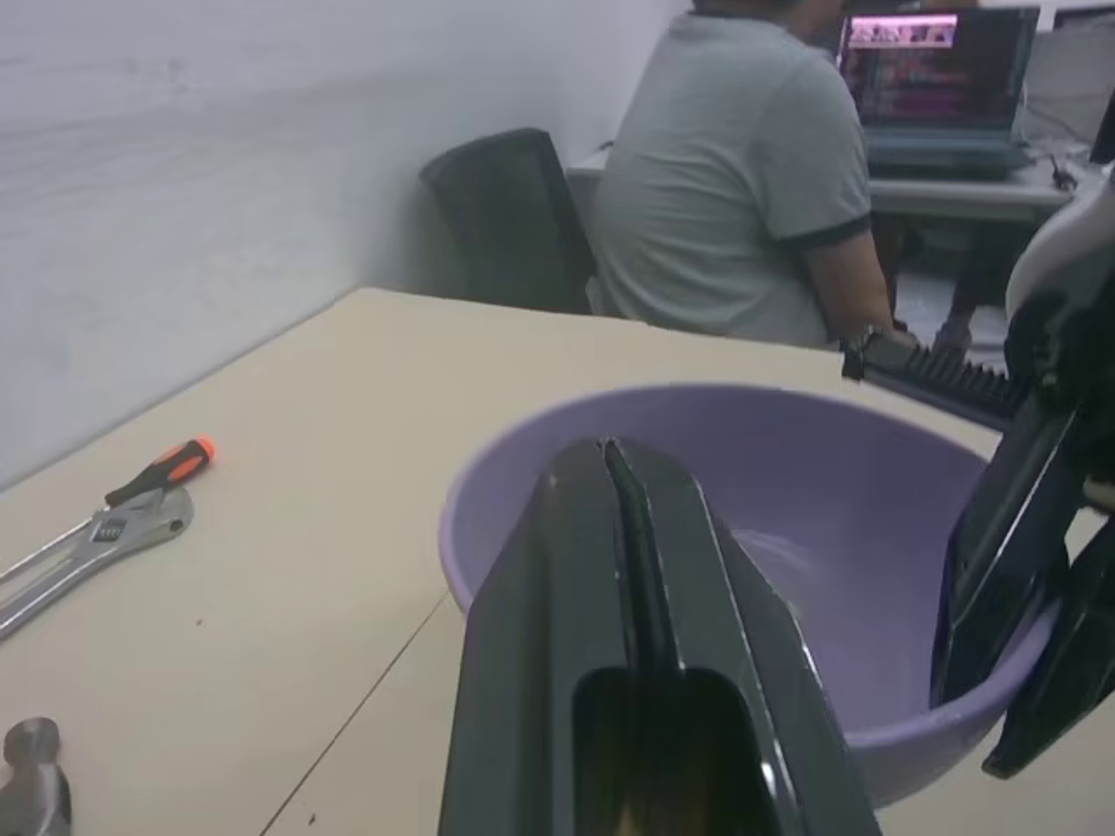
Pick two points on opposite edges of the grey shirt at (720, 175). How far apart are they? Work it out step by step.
Real size ≈ 34.4 cm
Edge pixels: (610, 153), (870, 205)
Size in pixels = √((870 - 610)² + (205 - 153)²) = 265 px
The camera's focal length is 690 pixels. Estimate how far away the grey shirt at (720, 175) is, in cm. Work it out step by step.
Depth = focal length × real size / size in pixels = 690 × 34.4 / 265 = 89.6 cm
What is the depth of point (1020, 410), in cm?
14.3
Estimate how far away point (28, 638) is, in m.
0.382
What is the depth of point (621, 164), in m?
0.931
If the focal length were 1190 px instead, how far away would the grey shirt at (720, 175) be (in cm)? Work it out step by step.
Depth = focal length × real size / size in pixels = 1190 × 34.4 / 265 = 154.5 cm
